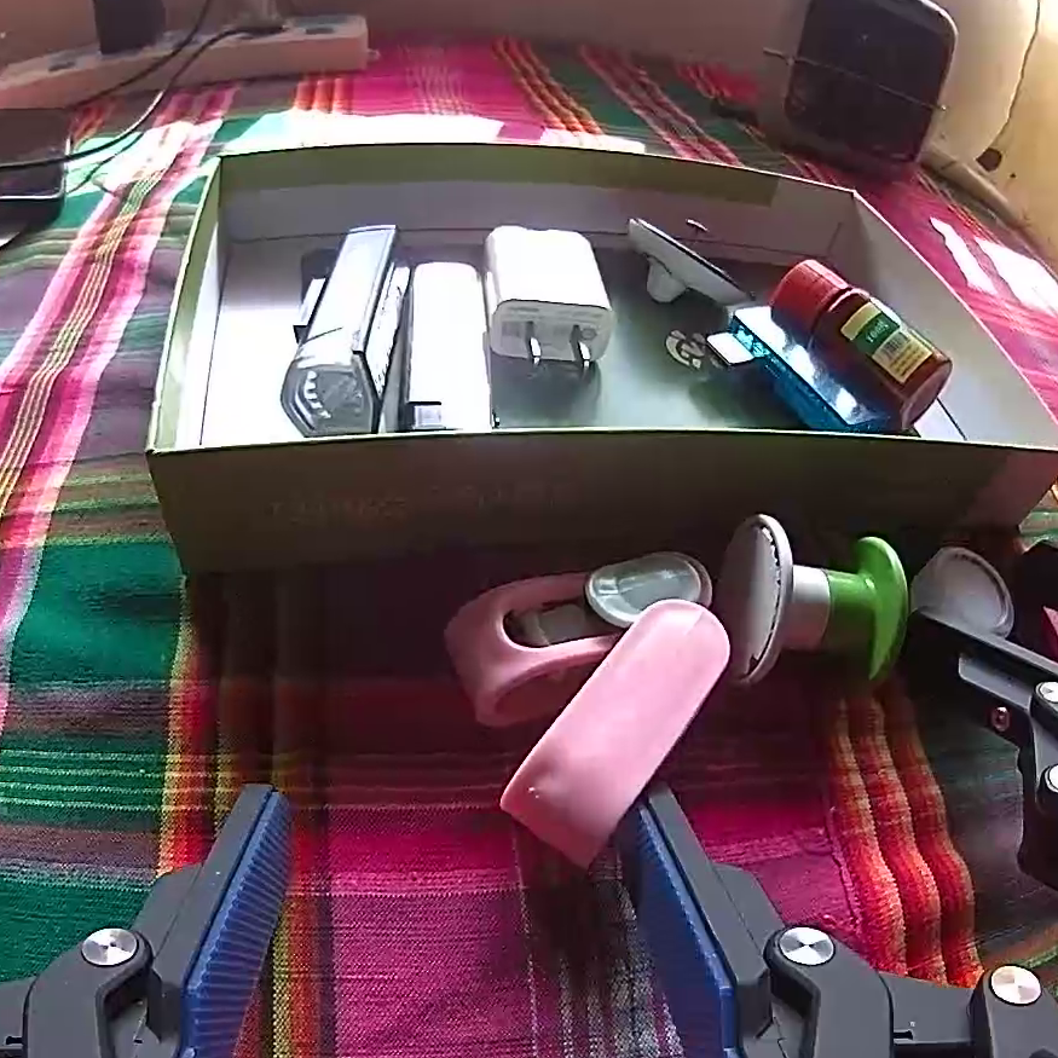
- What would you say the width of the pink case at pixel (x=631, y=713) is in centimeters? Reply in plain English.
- Something like 1.7 cm.
